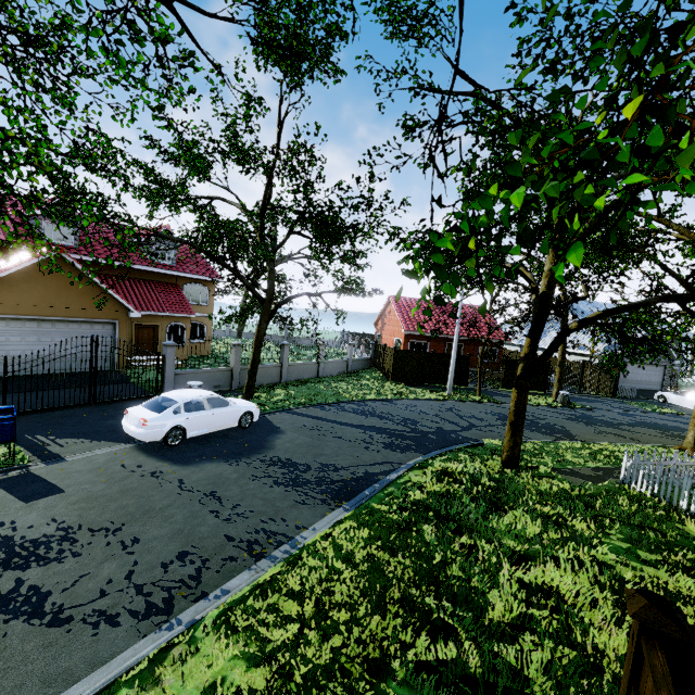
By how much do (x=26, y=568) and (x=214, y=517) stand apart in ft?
9.73

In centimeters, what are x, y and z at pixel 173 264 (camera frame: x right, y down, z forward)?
(-1282, -611, 2556)

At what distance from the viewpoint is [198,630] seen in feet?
15.9

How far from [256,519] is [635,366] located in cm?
3743

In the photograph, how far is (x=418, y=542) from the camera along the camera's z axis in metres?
7.14

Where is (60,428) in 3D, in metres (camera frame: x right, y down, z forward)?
(-9.15, 2.58, 11.07)

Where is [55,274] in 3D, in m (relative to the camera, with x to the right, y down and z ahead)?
(-12.91, -3.25, 15.39)

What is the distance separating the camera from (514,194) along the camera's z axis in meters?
1.94

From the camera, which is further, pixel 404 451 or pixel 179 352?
pixel 179 352

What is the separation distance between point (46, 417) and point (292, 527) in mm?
10180

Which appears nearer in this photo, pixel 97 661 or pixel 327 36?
pixel 97 661

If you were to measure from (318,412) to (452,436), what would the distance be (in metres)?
6.05

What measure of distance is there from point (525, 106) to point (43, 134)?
12546 millimetres

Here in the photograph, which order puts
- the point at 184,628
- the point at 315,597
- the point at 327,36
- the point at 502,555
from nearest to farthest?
the point at 184,628, the point at 315,597, the point at 502,555, the point at 327,36

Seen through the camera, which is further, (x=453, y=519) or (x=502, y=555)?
(x=453, y=519)

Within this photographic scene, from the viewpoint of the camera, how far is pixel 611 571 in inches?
255

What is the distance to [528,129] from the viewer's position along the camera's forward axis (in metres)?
8.09

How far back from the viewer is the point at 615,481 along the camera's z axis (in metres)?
10.4

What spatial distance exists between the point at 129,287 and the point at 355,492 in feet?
69.7

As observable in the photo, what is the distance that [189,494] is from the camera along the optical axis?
26.9 feet

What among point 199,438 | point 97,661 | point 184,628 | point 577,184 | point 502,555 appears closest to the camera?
point 577,184

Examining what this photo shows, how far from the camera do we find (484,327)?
33.6 m

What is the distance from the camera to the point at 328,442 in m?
12.5
